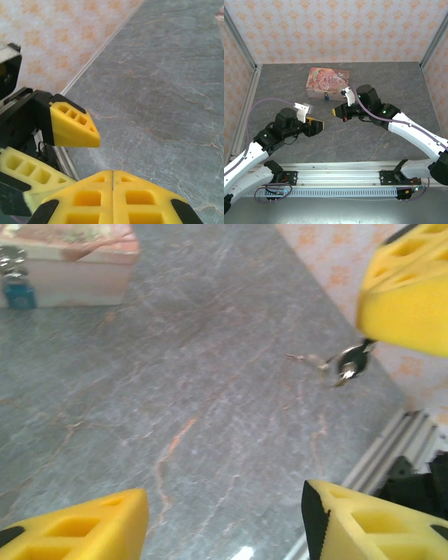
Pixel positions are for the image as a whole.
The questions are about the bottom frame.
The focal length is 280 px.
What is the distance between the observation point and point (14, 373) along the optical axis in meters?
0.265

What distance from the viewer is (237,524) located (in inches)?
12.00

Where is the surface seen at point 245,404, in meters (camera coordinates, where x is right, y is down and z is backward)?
(0.035, 0.016, -0.391)

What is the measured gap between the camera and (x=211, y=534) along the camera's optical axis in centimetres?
28.6

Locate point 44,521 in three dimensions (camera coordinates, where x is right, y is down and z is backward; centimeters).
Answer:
(-4.5, 3.3, -6.9)

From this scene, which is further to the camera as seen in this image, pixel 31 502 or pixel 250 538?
pixel 250 538

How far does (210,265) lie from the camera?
0.506 metres

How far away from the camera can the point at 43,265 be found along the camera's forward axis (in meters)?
0.261

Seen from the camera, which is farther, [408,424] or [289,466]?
[408,424]

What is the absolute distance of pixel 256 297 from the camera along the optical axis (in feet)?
1.735

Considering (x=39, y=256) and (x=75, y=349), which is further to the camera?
(x=75, y=349)

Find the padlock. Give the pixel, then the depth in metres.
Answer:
(19, 294), 0.272 metres

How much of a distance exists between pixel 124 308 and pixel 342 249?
585 millimetres

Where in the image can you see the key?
(355, 361)

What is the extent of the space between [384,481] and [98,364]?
48.0 cm

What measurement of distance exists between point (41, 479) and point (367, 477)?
0.454 m

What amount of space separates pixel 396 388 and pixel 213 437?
52.3cm

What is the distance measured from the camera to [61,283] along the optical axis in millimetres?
289

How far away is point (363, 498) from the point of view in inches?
3.01
